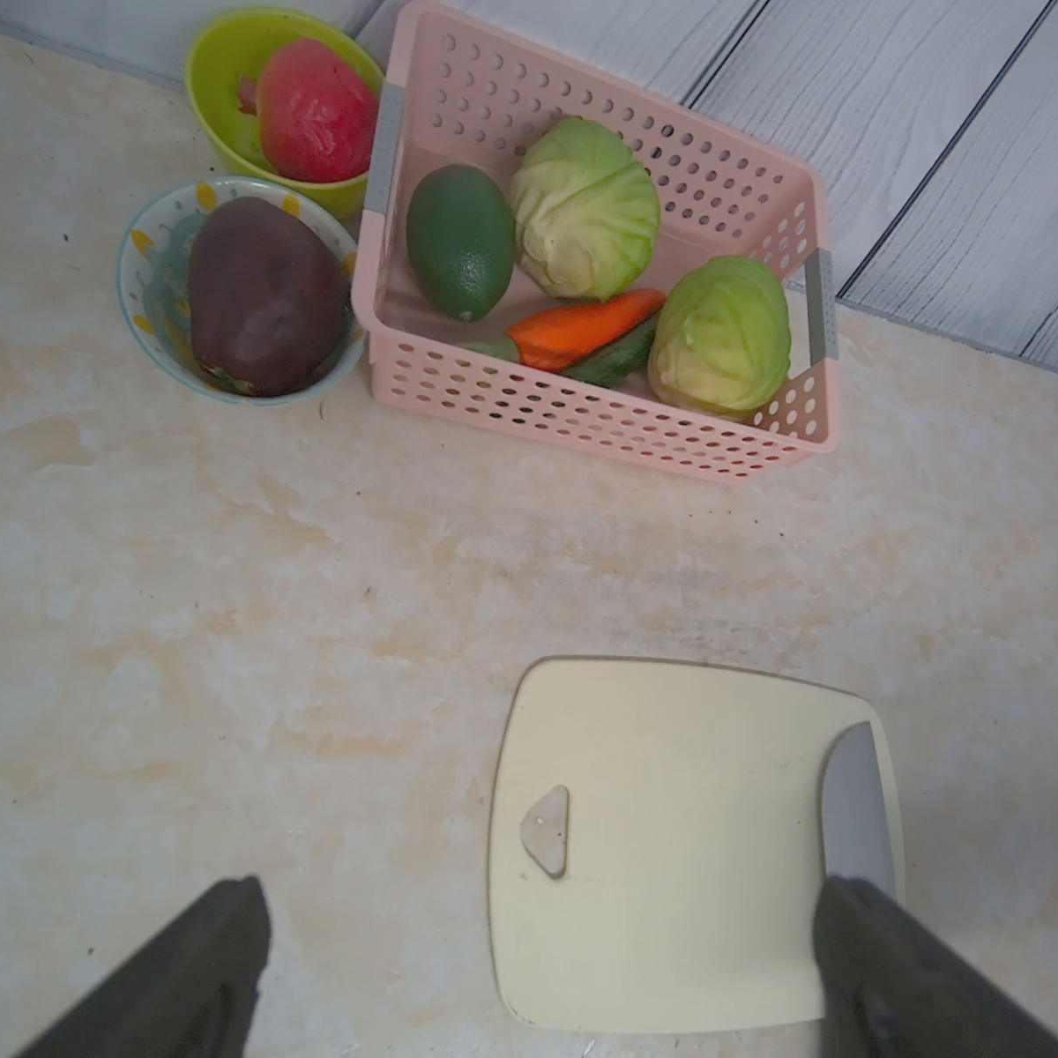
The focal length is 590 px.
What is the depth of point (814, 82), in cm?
38.7
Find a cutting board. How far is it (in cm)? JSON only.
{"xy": [665, 938], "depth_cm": 34.3}
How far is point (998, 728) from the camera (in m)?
0.463
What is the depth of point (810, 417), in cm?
38.0
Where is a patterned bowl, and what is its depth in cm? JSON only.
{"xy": [160, 236], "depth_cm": 30.0}
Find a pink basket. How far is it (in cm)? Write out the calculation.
Location: (477, 93)
Opposite edges: (568, 446), (649, 94)
Apparent span = sqrt((649 - 568)^2 + (446 - 94)^2) = 361 px
Real span ≈ 21.8 cm
Distance = focal length * real span / apparent span = 590 * 21.8 / 361 = 35.6 cm
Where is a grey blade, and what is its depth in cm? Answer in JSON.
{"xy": [853, 795], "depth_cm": 40.7}
